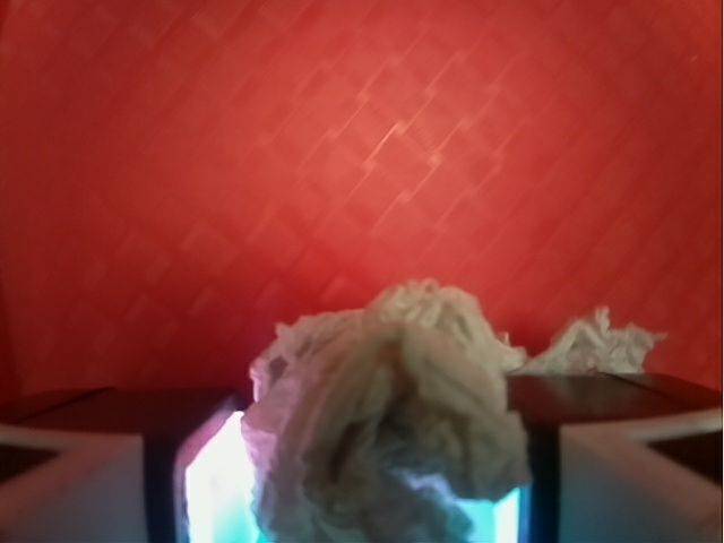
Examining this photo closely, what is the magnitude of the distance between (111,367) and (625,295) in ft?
0.326

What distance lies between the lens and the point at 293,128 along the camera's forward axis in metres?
0.064

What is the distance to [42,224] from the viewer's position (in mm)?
62

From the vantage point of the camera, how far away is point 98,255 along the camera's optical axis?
6.3cm

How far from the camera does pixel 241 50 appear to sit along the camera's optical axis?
2.43 inches

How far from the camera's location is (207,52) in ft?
0.201

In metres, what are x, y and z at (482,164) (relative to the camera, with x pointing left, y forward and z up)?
(-0.025, 0.067, 0.020)

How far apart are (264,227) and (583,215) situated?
0.060 metres

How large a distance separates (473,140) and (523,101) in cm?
1.2

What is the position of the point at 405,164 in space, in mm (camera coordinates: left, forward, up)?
(-11, 66, 20)

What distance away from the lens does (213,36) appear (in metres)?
0.061

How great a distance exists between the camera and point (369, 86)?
2.52 inches

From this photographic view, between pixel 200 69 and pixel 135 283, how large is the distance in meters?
0.038

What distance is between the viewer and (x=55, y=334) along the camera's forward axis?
63mm

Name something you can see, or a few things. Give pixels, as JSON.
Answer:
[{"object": "white paper", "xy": [390, 412]}]
